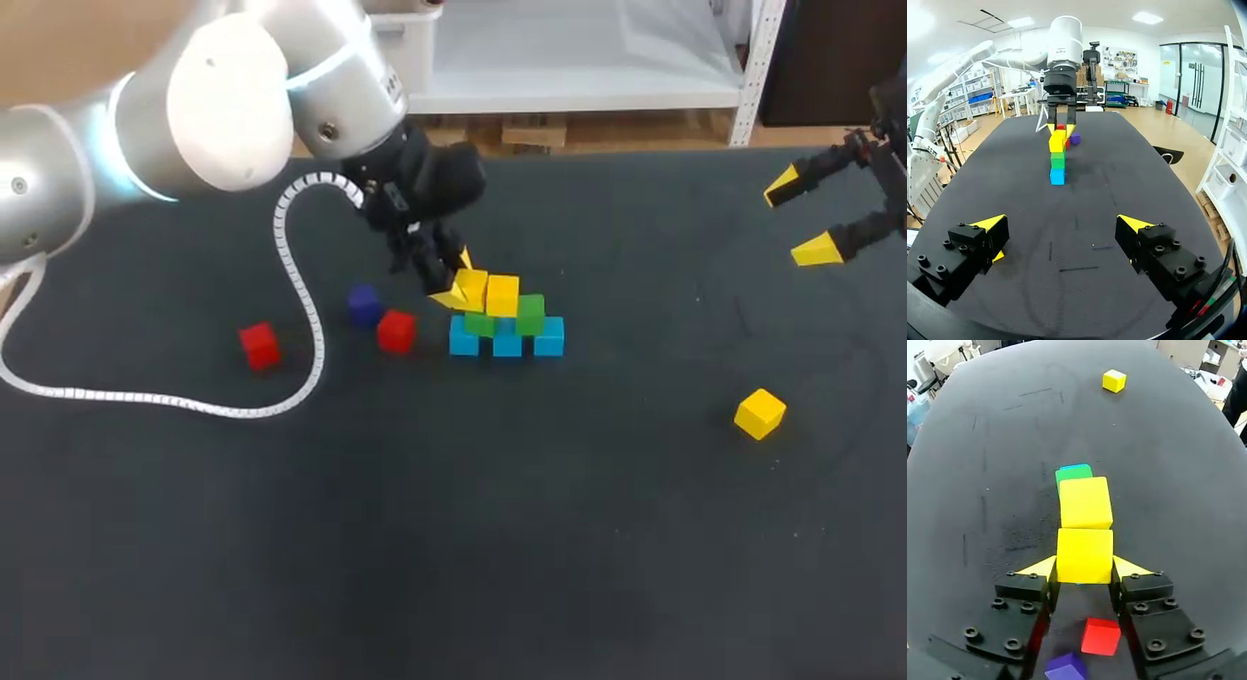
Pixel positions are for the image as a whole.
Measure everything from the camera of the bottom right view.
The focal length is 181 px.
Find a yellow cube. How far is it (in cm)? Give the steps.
Position in the image: (1084, 555)
Endpoints: (1056, 555), (1112, 557)
Size in pixels = sqrt((1112 - 1056)^2 + (557 - 555)^2) = 56 px
Actual size ≈ 3.2 cm
Distance = focal length * actual size / size in pixels = 181 * 3.2 / 56 = 10.3 cm
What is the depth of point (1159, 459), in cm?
23.0
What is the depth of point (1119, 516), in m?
0.197
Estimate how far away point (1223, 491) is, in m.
0.209
